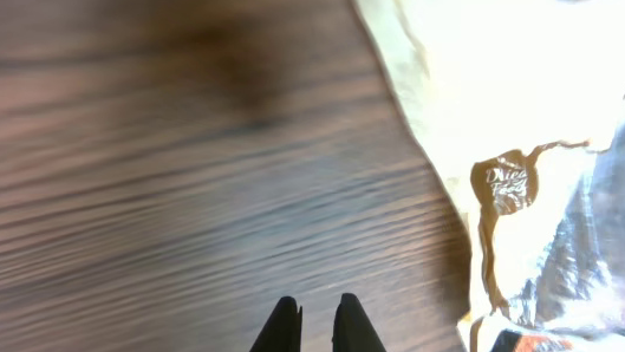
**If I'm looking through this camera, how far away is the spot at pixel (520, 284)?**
16.0 cm.

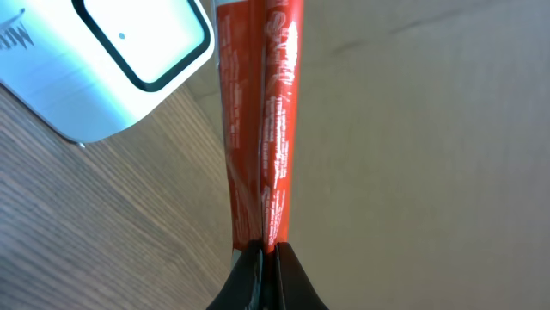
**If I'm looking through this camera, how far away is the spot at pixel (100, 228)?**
20.0 cm.

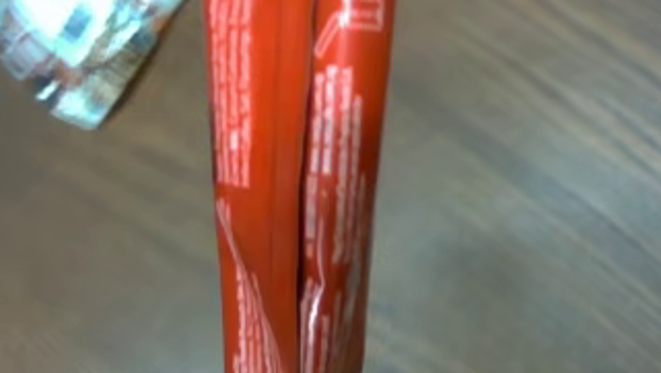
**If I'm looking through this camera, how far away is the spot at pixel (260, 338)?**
9.3 cm.

